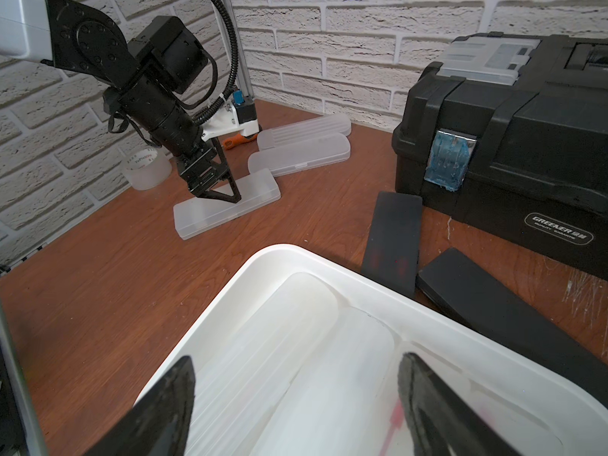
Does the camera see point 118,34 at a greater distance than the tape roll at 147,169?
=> no
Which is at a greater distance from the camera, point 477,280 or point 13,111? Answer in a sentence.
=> Point 13,111 is deeper.
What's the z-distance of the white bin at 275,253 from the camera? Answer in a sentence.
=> It's about 32.8 cm away.
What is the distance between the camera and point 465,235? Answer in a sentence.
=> It's 37.9 cm away.
